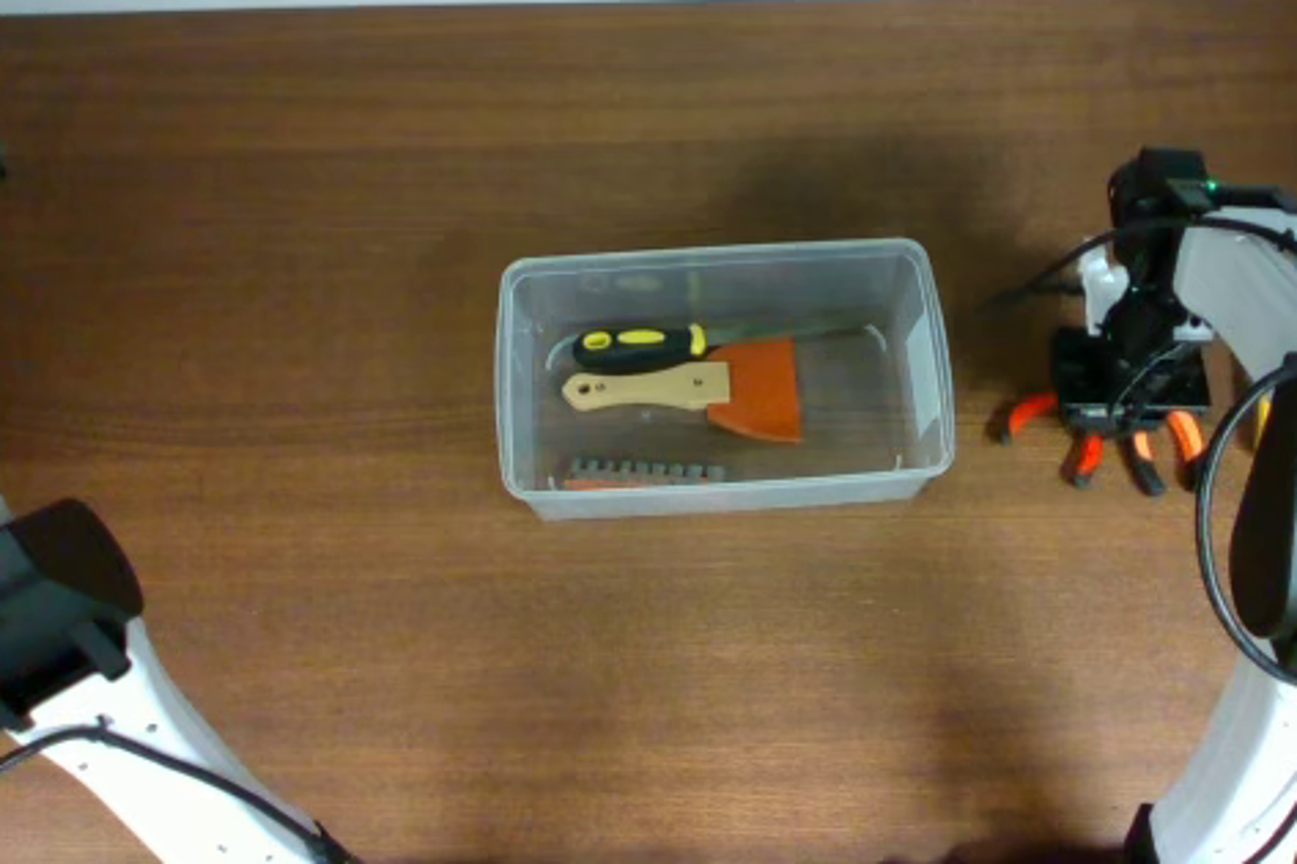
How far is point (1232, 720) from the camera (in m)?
0.61
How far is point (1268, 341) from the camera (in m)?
0.60
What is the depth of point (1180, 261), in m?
0.70
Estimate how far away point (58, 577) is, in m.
0.49
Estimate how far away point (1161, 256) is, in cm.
72.4
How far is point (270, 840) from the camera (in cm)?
64.5
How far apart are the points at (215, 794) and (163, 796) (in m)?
0.03
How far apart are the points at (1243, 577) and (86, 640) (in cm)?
51.5
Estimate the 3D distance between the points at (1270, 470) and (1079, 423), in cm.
32.7
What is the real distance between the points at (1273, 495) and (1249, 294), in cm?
13.2
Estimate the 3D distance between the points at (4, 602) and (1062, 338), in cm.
66.4
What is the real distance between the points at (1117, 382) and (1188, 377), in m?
0.06
